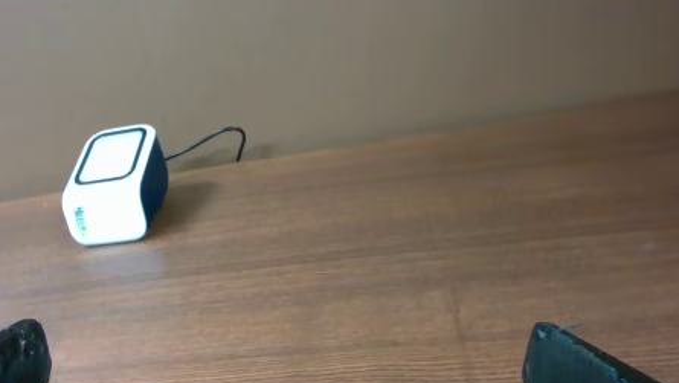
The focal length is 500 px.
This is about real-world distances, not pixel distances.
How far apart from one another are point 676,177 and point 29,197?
0.748 metres

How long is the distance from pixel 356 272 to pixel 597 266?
17.5 cm

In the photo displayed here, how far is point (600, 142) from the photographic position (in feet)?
1.767

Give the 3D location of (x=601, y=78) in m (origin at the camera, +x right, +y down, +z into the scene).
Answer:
(0.307, -0.135, 0.611)

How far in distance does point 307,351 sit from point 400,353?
6.2cm

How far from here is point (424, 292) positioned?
381mm

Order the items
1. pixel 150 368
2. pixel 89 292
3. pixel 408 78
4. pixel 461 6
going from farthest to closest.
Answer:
pixel 408 78, pixel 461 6, pixel 89 292, pixel 150 368

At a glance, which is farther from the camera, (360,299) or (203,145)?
(203,145)

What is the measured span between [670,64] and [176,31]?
0.577 m

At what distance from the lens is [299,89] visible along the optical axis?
0.601 m

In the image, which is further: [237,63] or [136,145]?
[237,63]

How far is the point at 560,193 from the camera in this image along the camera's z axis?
47.0 cm

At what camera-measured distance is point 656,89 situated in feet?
2.034

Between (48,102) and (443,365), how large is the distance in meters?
0.561

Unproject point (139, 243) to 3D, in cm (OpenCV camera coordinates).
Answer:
(-20.8, 5.4, 49.8)

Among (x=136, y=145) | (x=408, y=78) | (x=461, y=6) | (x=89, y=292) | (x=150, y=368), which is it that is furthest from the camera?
(x=408, y=78)

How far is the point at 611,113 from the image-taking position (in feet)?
1.956

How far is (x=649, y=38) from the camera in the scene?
0.590 metres

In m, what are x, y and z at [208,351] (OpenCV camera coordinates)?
(-0.096, 0.116, 0.356)

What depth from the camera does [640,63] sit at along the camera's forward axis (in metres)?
0.603

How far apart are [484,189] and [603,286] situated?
15.1 cm

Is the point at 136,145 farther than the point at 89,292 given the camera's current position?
Yes

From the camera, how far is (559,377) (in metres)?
0.090
